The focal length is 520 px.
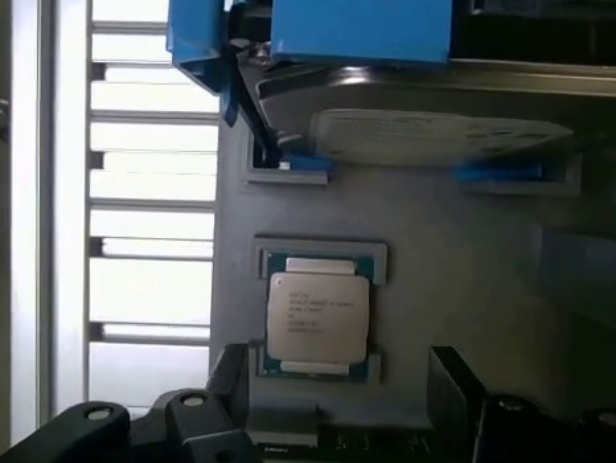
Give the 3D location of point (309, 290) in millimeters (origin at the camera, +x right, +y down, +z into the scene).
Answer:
(1, 24, 219)

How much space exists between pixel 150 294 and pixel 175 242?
0.089ft

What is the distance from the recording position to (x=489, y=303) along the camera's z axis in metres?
0.23

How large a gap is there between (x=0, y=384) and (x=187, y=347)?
106.5cm

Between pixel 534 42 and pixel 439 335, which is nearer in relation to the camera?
pixel 534 42

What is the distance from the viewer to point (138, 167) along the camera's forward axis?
0.24m

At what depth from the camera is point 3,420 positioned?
109.3 cm

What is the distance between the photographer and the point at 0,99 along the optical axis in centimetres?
101.0

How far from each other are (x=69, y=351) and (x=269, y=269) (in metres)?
0.11

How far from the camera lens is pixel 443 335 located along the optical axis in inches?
9.22

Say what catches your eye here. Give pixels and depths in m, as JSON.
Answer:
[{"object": "cpu", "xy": [319, 312], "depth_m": 0.220}]

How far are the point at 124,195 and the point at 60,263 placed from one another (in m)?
0.04

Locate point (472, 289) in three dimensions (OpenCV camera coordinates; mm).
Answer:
(73, 25, 232)

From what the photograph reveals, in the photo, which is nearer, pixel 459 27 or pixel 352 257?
pixel 459 27

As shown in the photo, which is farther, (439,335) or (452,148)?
(439,335)

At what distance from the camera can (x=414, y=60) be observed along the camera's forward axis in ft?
0.24

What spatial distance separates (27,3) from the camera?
0.23 metres

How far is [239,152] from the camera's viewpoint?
22.7cm
